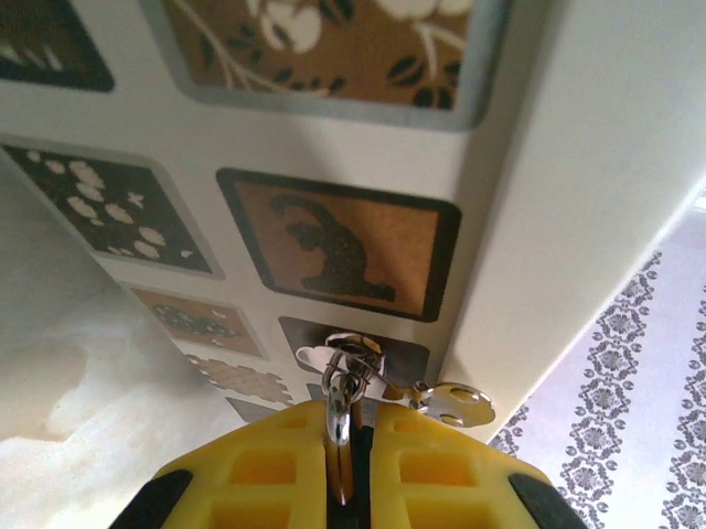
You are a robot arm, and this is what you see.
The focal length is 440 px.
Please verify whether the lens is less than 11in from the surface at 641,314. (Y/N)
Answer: N
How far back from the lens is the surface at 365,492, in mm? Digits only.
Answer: 68
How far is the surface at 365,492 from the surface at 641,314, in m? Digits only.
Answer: 0.759
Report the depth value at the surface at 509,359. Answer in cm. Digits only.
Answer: 7.0
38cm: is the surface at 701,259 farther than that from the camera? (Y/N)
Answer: Y
